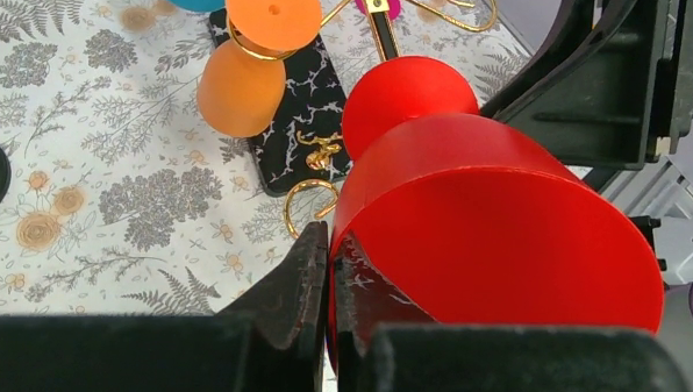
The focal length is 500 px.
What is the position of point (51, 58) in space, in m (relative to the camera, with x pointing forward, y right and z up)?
(0.566, -0.345, 0.160)

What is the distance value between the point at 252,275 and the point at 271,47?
0.916 ft

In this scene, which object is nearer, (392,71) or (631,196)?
(392,71)

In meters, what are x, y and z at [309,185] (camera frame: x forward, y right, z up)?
(0.596, -0.044, 0.013)

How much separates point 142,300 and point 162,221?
8.6 cm

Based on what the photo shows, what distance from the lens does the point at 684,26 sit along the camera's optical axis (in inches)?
8.76

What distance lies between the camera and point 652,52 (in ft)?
0.734

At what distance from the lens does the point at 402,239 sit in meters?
0.162

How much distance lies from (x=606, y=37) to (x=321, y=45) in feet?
1.583

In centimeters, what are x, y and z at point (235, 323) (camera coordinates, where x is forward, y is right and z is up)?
(3.6, -0.8, -0.9)

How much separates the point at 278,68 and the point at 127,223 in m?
0.243

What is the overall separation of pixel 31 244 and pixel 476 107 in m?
0.459

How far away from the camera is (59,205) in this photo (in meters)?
0.516

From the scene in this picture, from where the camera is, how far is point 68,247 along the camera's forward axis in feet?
1.658

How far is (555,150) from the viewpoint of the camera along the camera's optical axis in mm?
254

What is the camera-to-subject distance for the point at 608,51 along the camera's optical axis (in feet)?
0.765

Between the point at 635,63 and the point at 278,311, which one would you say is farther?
the point at 635,63

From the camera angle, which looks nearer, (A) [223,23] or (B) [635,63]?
(B) [635,63]

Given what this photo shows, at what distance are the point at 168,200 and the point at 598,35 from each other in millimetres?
457

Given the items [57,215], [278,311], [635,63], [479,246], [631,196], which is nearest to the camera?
[278,311]

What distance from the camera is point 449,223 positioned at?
0.531 feet

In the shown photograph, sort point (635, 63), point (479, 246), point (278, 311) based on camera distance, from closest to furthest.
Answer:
point (278, 311) < point (479, 246) < point (635, 63)

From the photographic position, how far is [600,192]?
2.514 ft
